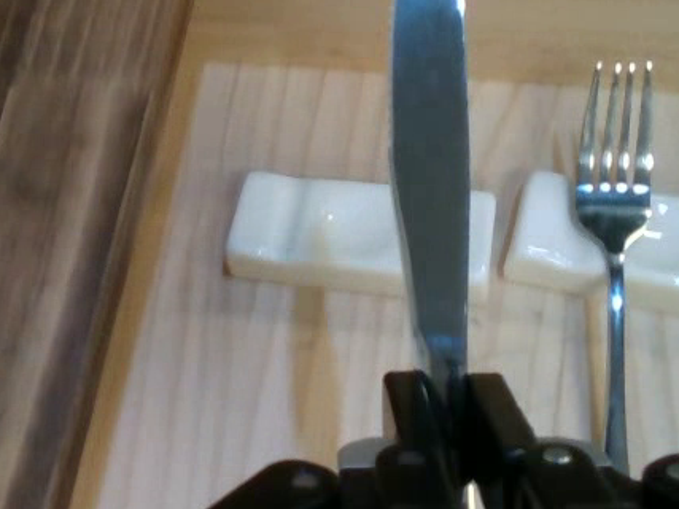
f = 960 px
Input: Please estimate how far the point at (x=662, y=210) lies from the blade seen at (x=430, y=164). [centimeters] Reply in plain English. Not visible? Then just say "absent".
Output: About 22.5 cm.
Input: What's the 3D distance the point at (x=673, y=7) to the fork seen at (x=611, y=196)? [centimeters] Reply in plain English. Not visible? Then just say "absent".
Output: About 7.2 cm apart.
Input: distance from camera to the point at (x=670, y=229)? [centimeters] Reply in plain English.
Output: The depth is 37.0 cm.
